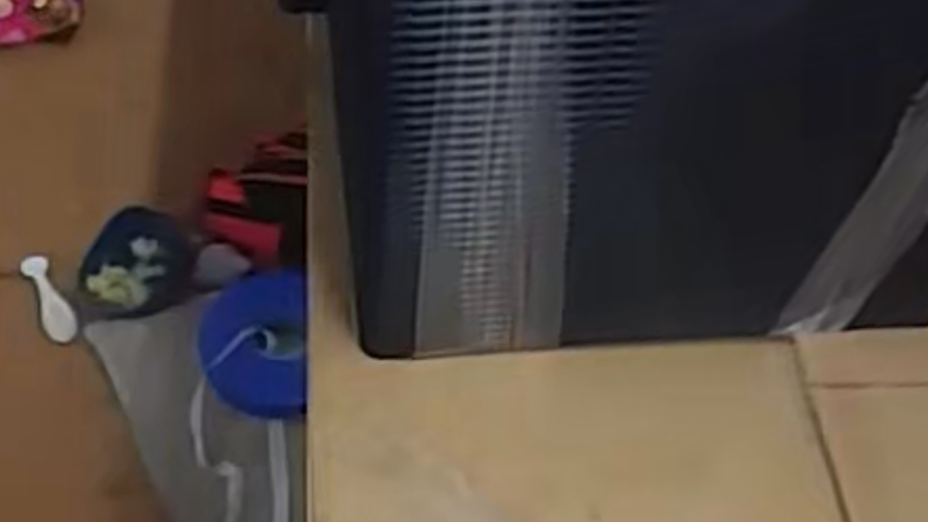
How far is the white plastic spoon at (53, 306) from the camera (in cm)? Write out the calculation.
Opposite edges: (34, 255), (67, 346)
Actual size parallel to the image plane ≈ 13.2 cm
Size in pixels = sqrt((67 - 34)^2 + (346 - 255)^2) = 97 px
Focal length ≈ 1280 px
Depth = focal length * actual size / size in pixels = 1280 * 13.2 / 97 = 174.2 cm
